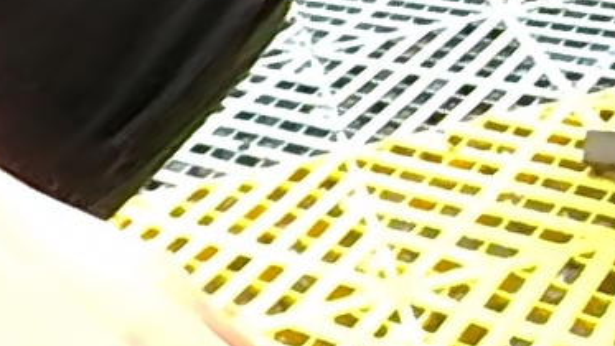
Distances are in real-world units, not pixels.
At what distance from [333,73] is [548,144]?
0.251m

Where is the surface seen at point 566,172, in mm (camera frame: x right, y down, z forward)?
(201, 0, 813)

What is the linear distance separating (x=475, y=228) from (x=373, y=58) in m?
0.313

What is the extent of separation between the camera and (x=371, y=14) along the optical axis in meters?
1.136

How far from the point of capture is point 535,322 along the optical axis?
0.670 metres

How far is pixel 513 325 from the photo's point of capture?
67.2 cm

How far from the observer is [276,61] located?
106.6 cm

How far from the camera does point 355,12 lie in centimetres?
114.5

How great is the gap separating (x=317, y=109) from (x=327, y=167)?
0.095 meters

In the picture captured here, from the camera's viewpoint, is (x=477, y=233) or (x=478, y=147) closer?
(x=477, y=233)

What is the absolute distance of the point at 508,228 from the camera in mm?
766

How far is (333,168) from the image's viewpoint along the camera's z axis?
884 mm

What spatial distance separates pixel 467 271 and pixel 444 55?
0.356m

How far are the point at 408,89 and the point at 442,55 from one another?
0.080m

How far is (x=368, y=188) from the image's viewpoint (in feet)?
2.768

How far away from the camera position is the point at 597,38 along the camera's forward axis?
997 millimetres

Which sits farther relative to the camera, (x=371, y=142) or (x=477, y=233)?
(x=371, y=142)

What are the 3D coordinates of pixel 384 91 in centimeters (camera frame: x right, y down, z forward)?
(7.2, -7.5, 98.2)

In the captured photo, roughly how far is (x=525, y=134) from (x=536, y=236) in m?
0.139

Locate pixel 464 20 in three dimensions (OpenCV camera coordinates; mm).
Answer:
(162, -158, 1087)
